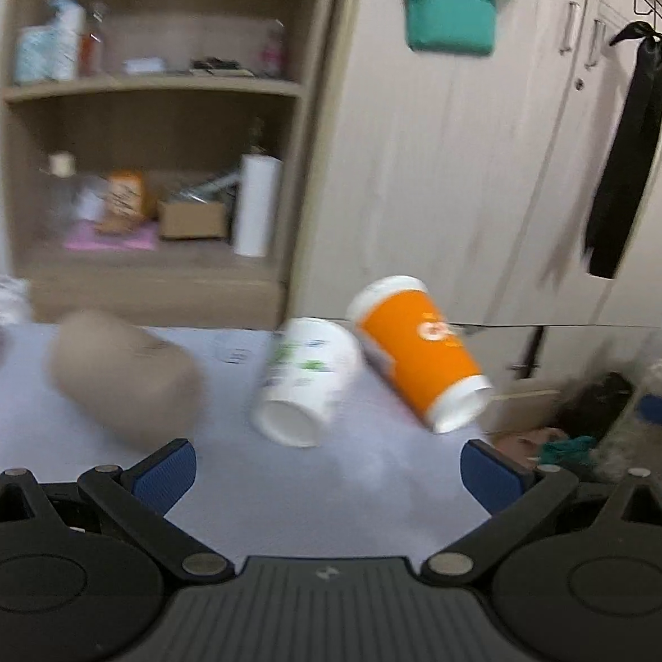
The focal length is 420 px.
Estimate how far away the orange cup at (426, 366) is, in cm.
38.5
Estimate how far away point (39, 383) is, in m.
0.299
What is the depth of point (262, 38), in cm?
65.3
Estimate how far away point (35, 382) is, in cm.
29.7
